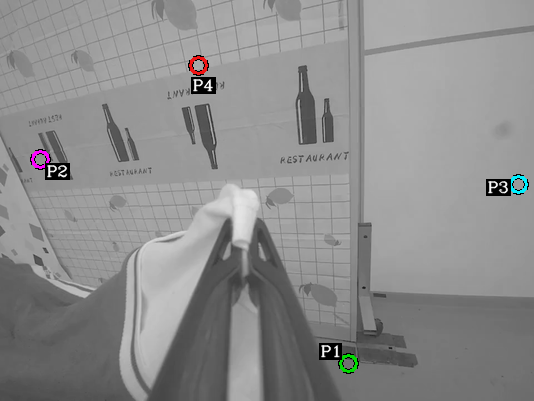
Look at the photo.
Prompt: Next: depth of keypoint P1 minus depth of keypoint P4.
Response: Approximately 8.0in.

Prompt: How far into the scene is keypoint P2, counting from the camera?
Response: 36.6in, roughly.

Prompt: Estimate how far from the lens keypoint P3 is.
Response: The camera is 33.1in from keypoint P3.

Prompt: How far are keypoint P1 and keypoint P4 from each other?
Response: Best guess: 38.9in.

